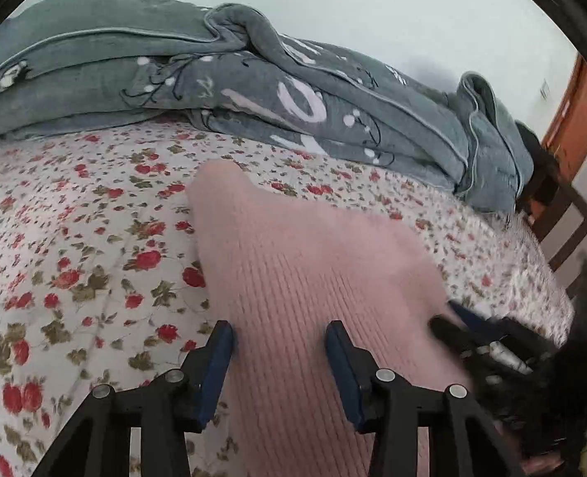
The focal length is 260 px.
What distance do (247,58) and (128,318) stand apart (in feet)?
1.293

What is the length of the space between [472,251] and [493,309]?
0.146m

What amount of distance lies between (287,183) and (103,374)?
29.6 cm

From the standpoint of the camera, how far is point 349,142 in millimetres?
437

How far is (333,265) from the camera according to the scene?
0.161 metres

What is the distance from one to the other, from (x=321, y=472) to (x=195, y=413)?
6.6 cm

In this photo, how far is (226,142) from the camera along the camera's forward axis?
0.362 m

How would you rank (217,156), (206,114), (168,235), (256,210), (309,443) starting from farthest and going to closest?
(206,114)
(217,156)
(168,235)
(256,210)
(309,443)

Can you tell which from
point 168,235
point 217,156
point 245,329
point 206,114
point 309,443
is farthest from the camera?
point 206,114

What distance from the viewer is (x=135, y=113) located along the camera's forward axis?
0.332 m

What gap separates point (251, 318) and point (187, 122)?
1.333 ft

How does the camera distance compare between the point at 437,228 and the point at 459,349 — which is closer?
the point at 459,349

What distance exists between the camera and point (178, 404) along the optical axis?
0.193ft

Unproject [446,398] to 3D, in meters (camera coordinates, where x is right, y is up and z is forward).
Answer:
(0.051, -0.050, 0.059)

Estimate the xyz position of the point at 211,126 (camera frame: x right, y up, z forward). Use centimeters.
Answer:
(-13.0, 18.4, 37.0)

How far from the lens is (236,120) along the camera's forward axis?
378 millimetres

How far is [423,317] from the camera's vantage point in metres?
0.166

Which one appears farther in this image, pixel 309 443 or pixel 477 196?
pixel 477 196

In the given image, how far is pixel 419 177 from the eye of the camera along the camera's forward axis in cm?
50.4

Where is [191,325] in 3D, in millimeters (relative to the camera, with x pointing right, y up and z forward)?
(-68, -57, 153)

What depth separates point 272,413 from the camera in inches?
3.58

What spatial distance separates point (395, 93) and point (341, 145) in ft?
0.611

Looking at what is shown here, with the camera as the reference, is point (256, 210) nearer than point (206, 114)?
Yes
